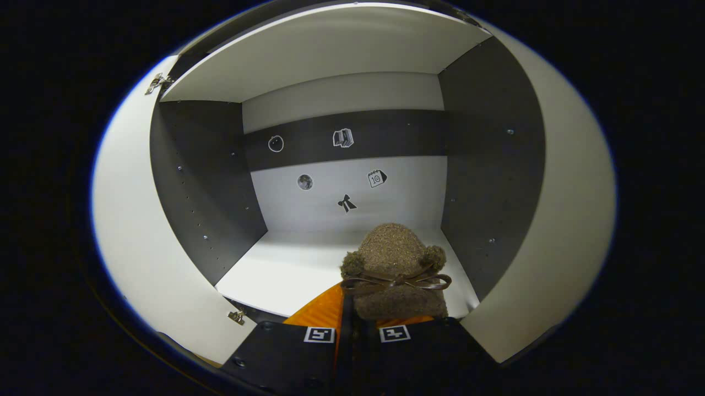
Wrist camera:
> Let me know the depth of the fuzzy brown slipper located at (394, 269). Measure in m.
0.114m.
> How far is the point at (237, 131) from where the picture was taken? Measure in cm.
35.7cm.
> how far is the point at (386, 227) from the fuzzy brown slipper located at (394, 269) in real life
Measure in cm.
6.4cm.
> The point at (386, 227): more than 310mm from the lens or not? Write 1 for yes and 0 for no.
0
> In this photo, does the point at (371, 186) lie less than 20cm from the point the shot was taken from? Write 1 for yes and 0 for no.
0
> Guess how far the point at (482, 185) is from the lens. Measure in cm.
21.2cm.
